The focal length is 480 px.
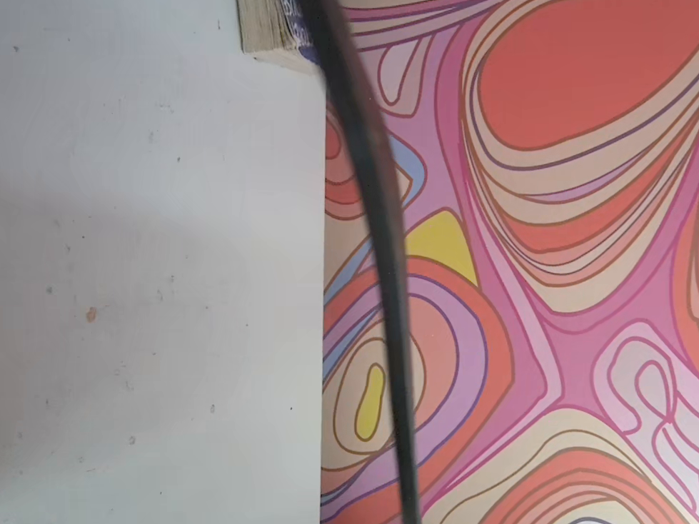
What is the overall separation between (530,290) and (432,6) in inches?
13.82

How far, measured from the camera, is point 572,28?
1.831 feet

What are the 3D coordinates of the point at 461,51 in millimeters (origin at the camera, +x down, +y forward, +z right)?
(-239, 603, 142)

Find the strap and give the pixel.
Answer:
(379, 192)

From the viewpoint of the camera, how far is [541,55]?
0.568 m

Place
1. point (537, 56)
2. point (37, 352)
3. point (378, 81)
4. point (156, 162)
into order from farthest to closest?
point (378, 81) > point (537, 56) > point (156, 162) > point (37, 352)

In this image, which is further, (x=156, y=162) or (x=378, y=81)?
(x=378, y=81)

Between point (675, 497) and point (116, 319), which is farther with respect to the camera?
point (675, 497)

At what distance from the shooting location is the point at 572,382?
0.518m

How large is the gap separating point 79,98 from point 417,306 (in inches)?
16.07

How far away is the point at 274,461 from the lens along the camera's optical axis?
46.0cm

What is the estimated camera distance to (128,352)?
300mm

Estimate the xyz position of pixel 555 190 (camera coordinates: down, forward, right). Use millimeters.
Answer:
(-77, 546, 244)

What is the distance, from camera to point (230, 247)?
403 mm

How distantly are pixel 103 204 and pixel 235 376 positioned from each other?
6.64 inches

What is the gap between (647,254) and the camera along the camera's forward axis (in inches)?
19.79

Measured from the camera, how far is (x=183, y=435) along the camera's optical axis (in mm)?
342

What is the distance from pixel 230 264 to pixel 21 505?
20.5cm
